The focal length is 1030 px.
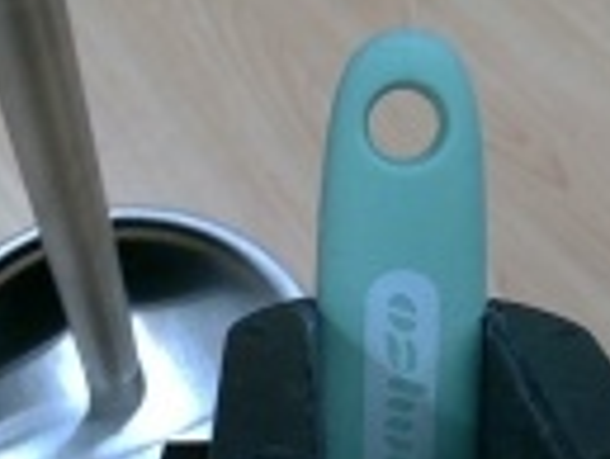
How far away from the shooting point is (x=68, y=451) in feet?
1.09

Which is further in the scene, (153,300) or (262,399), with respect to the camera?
(153,300)

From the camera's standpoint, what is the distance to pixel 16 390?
0.35 m

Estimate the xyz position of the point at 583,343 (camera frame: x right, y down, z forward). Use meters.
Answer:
(0.026, 0.011, 0.095)

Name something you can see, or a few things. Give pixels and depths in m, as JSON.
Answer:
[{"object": "handle", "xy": [399, 376], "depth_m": 0.101}]

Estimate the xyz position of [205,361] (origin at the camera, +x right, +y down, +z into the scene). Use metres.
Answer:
(-0.034, 0.046, 0.353)

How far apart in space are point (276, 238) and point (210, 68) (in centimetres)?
8.8

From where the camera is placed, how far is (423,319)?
0.10 m

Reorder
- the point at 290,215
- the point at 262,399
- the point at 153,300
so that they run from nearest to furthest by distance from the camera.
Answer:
1. the point at 262,399
2. the point at 153,300
3. the point at 290,215

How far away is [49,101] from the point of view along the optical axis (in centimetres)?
22.2

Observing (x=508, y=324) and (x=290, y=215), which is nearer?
(x=508, y=324)

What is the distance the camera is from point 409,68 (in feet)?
0.32

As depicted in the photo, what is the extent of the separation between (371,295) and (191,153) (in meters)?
0.31

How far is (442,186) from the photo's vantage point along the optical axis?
3.83 inches

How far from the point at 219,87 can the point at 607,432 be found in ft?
1.18

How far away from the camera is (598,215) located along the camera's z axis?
0.40 m

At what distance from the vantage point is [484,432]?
103 millimetres

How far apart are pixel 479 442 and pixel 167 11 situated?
1.211 feet
